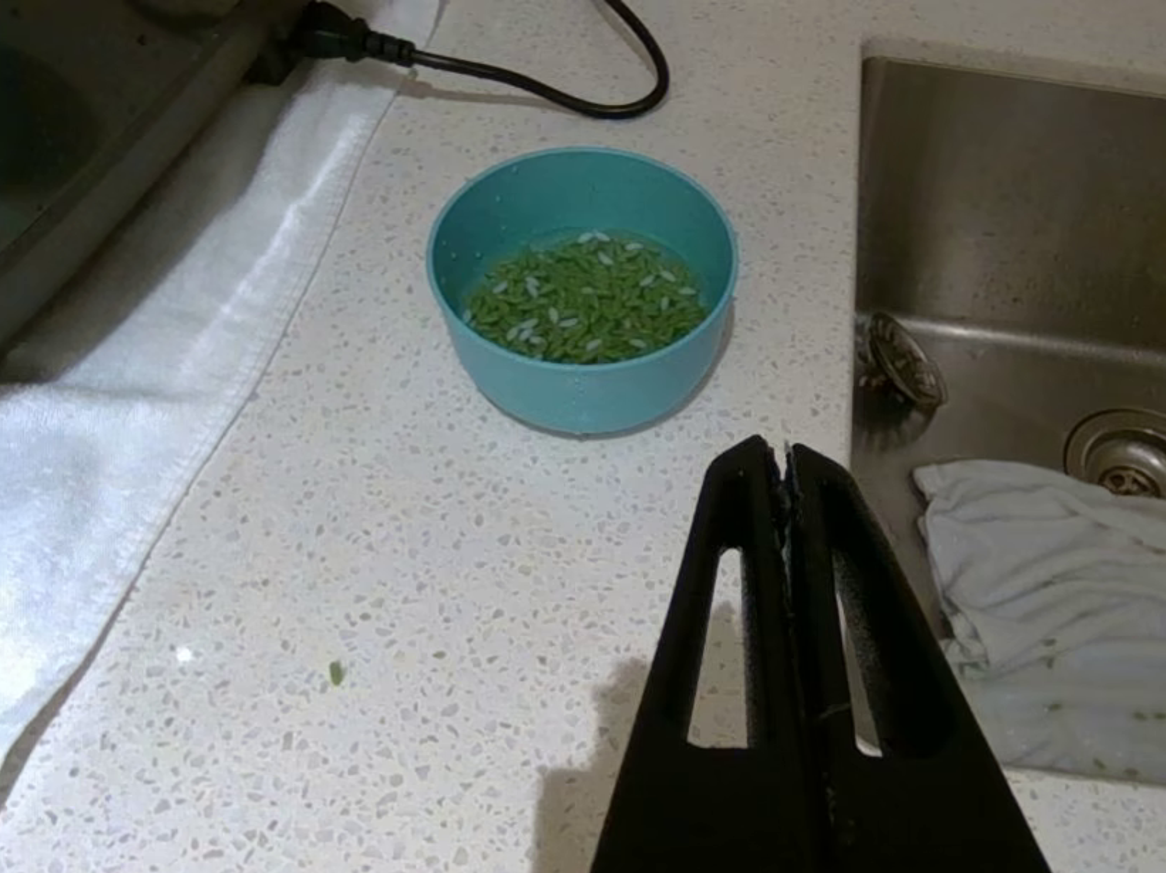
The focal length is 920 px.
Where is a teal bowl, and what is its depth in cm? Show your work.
Pixel: (558, 193)
Edges: (581, 148), (581, 435)
Size in the image = 435 − 148 = 287 px
Real size ≈ 10.6 cm
Depth = focal length × real size / size in the image = 920 × 10.6 / 287 = 34.0 cm
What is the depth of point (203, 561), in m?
0.312
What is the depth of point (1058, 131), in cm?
48.6
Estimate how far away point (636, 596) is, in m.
0.313
